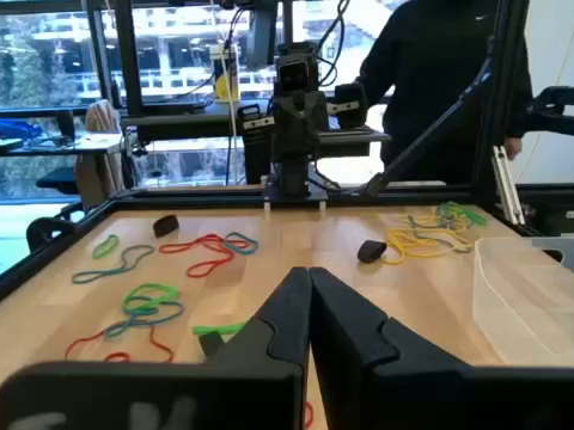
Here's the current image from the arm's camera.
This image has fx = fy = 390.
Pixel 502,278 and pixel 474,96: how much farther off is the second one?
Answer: 199 mm.
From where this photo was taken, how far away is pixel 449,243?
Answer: 592 mm.
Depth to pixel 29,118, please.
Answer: 2241 mm.
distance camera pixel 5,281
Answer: 459 mm.
